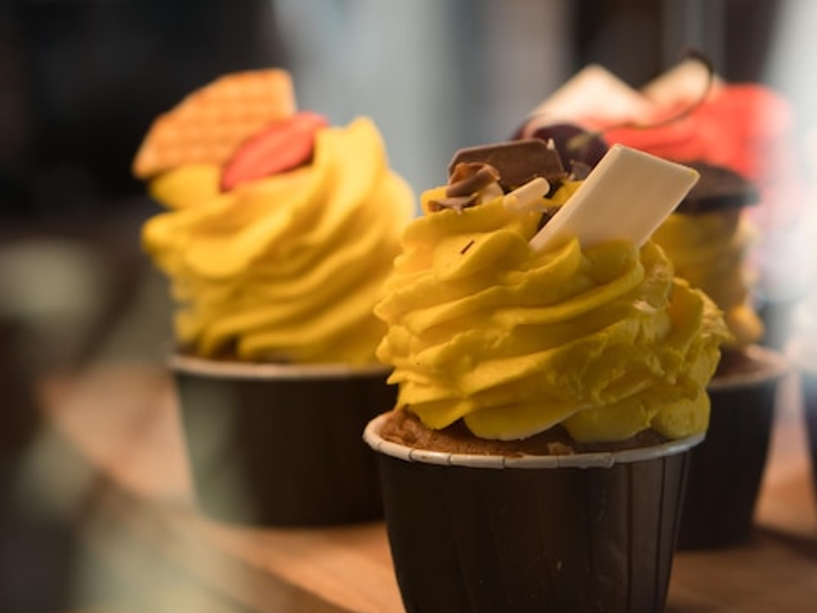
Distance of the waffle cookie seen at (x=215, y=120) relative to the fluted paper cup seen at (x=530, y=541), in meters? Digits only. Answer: 0.180
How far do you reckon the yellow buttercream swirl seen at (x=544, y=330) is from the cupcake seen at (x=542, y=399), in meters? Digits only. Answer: 0.013
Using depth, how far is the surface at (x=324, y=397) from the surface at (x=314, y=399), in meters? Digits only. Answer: 0.002
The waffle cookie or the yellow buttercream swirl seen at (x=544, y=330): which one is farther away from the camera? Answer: waffle cookie
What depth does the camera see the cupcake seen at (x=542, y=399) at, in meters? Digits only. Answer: 0.395
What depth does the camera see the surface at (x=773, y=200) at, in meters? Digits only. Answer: 0.575
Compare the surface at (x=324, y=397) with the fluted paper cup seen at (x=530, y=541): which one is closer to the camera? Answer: fluted paper cup seen at (x=530, y=541)
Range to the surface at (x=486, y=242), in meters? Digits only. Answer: 0.396
